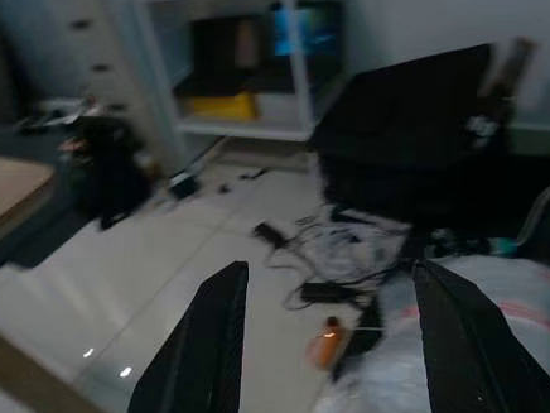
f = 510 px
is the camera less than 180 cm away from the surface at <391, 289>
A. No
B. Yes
B.
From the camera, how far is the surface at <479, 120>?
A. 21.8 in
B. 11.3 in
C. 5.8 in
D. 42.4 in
D.
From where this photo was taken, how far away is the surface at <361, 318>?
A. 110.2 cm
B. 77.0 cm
A.
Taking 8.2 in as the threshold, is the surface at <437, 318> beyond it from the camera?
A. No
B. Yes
A.
